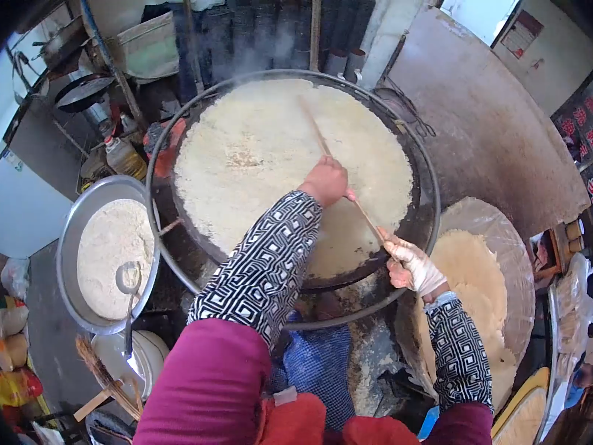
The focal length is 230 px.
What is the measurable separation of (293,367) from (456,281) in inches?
25.89

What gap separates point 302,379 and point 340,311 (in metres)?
0.536

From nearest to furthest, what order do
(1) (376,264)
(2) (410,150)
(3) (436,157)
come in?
(1) (376,264) → (2) (410,150) → (3) (436,157)

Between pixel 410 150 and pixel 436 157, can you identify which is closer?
pixel 410 150

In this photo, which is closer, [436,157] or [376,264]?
[376,264]

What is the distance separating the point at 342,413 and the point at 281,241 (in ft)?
1.316

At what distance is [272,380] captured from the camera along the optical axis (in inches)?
19.26

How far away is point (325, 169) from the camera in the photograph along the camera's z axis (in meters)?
0.434

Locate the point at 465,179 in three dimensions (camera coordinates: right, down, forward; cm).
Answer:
(82.8, -22.1, 88.0)

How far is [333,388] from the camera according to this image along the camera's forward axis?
387 millimetres

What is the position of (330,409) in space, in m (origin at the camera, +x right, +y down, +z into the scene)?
(0.070, 0.391, 0.355)

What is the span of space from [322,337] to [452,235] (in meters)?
0.638

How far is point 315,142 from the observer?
545 millimetres

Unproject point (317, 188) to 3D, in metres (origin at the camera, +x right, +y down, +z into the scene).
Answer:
(0.037, -0.061, 0.404)

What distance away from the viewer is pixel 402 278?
0.386 metres

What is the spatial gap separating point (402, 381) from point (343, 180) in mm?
901

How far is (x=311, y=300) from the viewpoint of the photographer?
894mm

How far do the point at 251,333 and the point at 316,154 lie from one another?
17.18 inches

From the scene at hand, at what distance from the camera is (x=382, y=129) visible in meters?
0.590

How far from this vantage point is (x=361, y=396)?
0.768 meters

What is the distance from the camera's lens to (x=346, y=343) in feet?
1.644

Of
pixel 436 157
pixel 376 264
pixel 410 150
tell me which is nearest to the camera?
pixel 376 264
